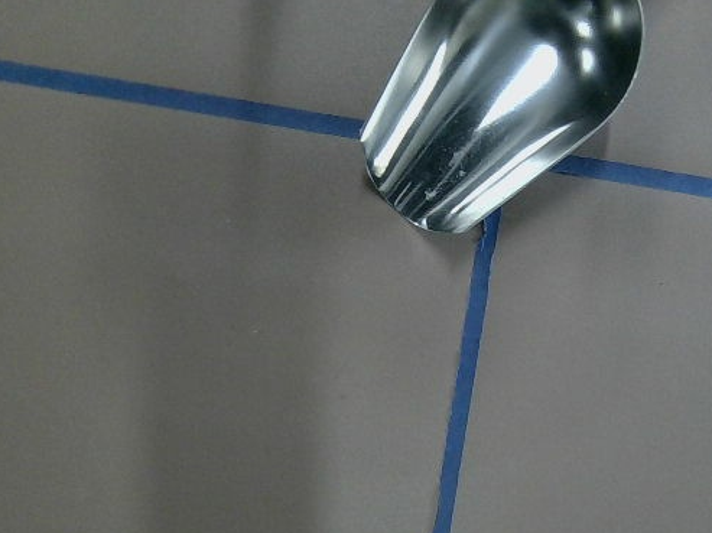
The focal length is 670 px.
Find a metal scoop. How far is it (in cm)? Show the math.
Pixel: (503, 83)
Endpoints: (407, 46), (582, 141)
Apparent span = √((582 − 407)² + (141 − 46)²) = 199 px
Actual span ≈ 9.4 cm
Distance = focal length × actual span ÷ apparent span = 670 × 9.4 ÷ 199 = 31.6 cm
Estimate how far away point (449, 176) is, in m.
0.329
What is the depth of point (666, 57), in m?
0.344
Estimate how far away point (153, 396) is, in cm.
35.0
